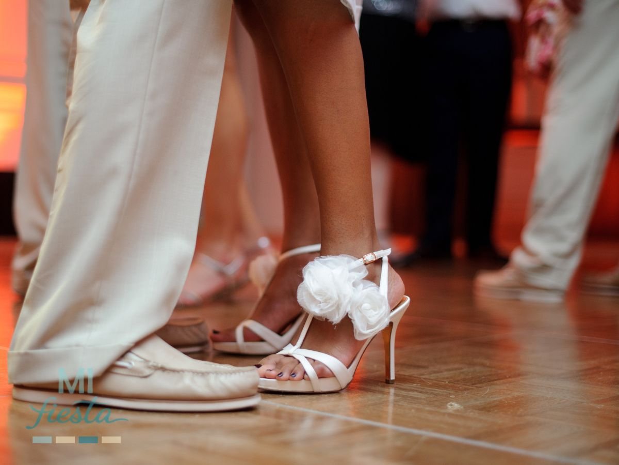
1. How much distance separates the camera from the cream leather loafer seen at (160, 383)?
Roughly 1.45 m
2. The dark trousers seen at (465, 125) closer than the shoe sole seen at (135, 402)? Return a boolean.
False
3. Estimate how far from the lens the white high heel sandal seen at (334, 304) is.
Roughly 1.57 m
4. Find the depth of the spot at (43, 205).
Roughly 2.58 m
